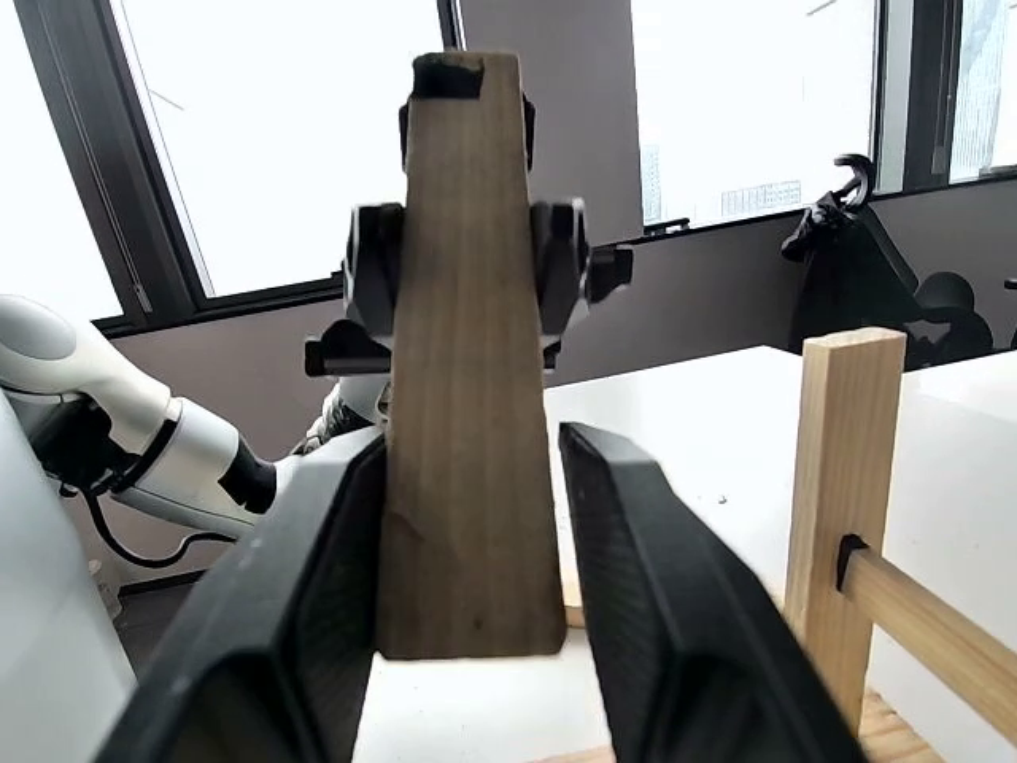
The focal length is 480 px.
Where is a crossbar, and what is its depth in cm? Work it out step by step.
Pixel: (936, 635)
Edges: (915, 658), (957, 610)
Apparent size = sqrt((957 - 915)**2 + (658 - 610)**2) = 64 px
Physical size ~ 2.4 cm
Distance = focal length * physical size / apparent size = 480 * 2.4 / 64 = 18.0 cm
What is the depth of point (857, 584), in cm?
21.5
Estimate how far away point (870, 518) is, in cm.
21.8
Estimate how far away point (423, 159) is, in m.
0.140
